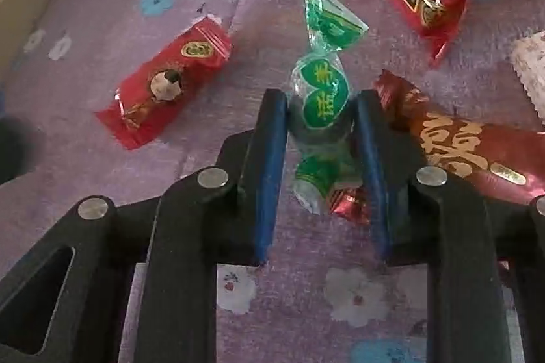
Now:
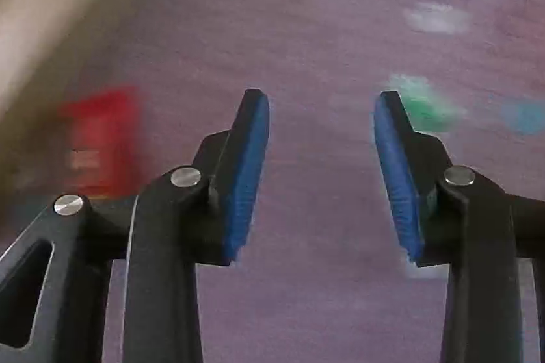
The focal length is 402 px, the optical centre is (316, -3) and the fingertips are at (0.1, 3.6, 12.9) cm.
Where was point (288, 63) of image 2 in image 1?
[91, 102]
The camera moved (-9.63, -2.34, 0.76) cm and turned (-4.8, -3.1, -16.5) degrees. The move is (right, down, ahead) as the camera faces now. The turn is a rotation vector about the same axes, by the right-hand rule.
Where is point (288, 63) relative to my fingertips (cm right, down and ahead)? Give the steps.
Match in image 1: (91, 102)
Lens distortion: too large to triangulate
Depth ≈ 17.1 cm
Right of the camera = (x − centre x) × depth / focal length = (288 − 316) × 17.1 / 402 = -1.2 cm
Down from the camera = (y − centre y) × depth / focal length = (63 − (-3)) × 17.1 / 402 = 2.8 cm
From the fingertips = (right, down, depth) − fingertips = (-1.2, 2.8, 17.1) − (0.1, 3.6, 12.9) = (-1.3, -0.8, 4.2) cm
Would closing now pinch that exact spot? no
